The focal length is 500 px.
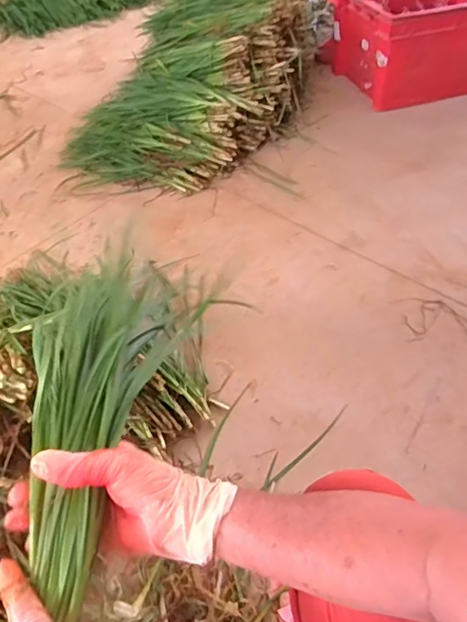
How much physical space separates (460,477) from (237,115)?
114.6 cm

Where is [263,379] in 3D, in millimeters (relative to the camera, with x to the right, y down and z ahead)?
(62, 144, 1043)

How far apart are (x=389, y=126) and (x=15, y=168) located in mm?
1209

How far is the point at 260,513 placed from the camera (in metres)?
0.39

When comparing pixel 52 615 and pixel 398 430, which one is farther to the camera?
pixel 398 430

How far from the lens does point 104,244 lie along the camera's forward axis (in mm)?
1340

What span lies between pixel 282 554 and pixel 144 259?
39.29 inches

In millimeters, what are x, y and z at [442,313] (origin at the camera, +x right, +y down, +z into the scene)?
(491, 6, 1173)

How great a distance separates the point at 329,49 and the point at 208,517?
2.00m

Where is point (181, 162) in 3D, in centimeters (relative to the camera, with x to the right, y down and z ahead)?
(-15.5, -44.1, 148.9)

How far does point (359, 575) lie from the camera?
35.3 centimetres

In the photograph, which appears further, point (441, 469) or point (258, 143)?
point (258, 143)

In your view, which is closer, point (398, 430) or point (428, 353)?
point (398, 430)

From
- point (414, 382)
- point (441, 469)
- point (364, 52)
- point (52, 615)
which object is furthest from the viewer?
point (364, 52)

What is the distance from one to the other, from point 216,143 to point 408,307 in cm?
75.1

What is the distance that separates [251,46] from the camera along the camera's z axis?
5.041 ft

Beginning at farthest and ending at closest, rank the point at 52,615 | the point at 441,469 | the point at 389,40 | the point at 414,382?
the point at 389,40 → the point at 414,382 → the point at 441,469 → the point at 52,615

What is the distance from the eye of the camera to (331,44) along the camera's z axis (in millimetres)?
1921

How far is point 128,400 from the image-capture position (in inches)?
18.62

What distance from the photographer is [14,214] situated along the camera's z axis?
4.660 ft

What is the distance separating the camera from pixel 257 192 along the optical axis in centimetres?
143.5

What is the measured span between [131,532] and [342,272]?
0.92 meters

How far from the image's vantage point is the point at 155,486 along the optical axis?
1.313 ft
